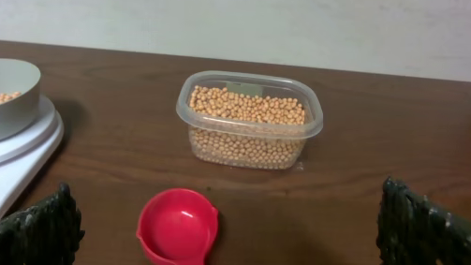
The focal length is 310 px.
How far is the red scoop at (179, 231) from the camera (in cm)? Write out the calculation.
Physical size ≈ 6.4 cm
Opposite edges: (138, 222), (214, 239)
Apparent size = √((214 - 138)² + (239 - 222)²) = 78 px
Depth = focal length × physical size / apparent size = 310 × 6.4 / 78 = 25.4 cm
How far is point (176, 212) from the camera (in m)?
0.269
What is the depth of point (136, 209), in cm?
29.1
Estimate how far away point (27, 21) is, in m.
0.583
